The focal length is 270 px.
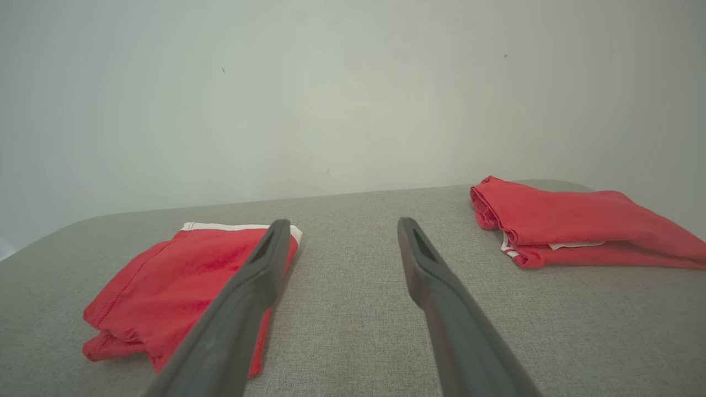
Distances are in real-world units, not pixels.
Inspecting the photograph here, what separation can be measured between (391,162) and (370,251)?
0.36m

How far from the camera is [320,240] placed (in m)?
0.35

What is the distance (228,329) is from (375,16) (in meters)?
0.62

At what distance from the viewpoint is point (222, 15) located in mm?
527

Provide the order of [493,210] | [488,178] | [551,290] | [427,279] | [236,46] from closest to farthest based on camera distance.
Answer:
1. [427,279]
2. [551,290]
3. [493,210]
4. [488,178]
5. [236,46]

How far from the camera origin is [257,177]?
676 mm

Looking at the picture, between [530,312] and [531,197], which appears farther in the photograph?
[531,197]

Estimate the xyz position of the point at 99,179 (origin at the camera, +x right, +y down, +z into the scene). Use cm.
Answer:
(-69.5, -11.6, 71.6)

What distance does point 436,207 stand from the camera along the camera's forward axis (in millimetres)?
404

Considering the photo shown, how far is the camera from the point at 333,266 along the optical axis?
0.987ft

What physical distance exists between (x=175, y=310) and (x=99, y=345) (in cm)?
6.8

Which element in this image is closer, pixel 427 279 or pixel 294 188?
pixel 427 279

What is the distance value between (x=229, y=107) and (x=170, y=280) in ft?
1.60

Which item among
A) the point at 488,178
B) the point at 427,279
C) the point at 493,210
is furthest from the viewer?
the point at 488,178

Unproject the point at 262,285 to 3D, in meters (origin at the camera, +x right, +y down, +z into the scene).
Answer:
(-0.028, 0.020, 0.083)

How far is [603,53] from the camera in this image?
0.50 metres

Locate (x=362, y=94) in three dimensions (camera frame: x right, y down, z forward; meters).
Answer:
(0.019, -0.272, 0.572)

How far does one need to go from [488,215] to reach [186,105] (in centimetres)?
67.0

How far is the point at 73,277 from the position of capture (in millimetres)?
338

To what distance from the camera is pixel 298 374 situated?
20.3cm

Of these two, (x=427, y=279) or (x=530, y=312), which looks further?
(x=530, y=312)

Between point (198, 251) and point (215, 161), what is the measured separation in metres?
0.47

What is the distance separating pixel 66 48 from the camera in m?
0.57
